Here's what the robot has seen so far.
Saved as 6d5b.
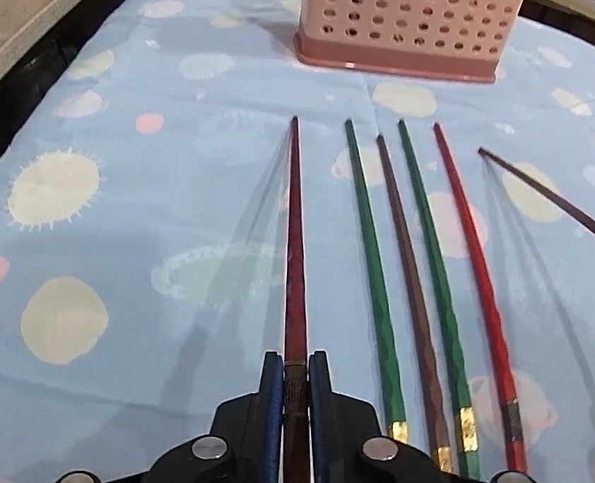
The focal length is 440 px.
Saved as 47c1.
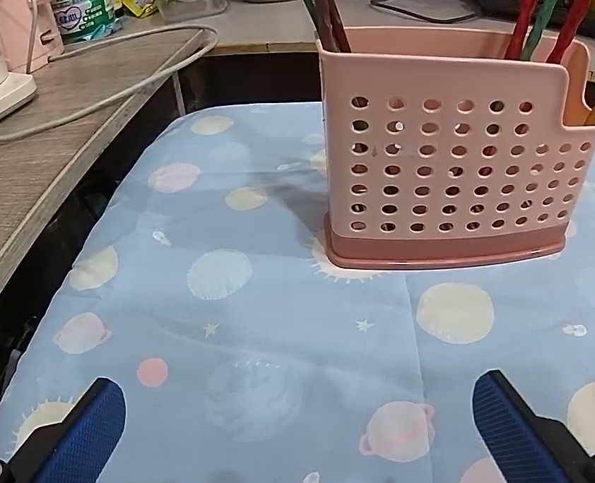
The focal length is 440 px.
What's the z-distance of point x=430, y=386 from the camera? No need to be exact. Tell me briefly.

22 centimeters.

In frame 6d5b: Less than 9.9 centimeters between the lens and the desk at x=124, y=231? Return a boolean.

false

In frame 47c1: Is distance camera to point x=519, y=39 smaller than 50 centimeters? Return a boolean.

true

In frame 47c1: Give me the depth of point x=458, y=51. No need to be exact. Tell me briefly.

The camera is 25 centimeters from point x=458, y=51.

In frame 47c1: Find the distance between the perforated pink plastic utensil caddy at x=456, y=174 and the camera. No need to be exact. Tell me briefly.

The perforated pink plastic utensil caddy at x=456, y=174 sits about 24 centimeters away.

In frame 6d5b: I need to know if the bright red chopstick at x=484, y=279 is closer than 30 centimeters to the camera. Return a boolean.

true

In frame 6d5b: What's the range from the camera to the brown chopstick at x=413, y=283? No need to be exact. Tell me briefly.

Roughly 22 centimeters from the viewpoint.

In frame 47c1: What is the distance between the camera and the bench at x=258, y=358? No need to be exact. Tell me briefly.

Looks like 25 centimeters.

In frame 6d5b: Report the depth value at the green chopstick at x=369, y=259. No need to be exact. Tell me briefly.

Looks like 22 centimeters.

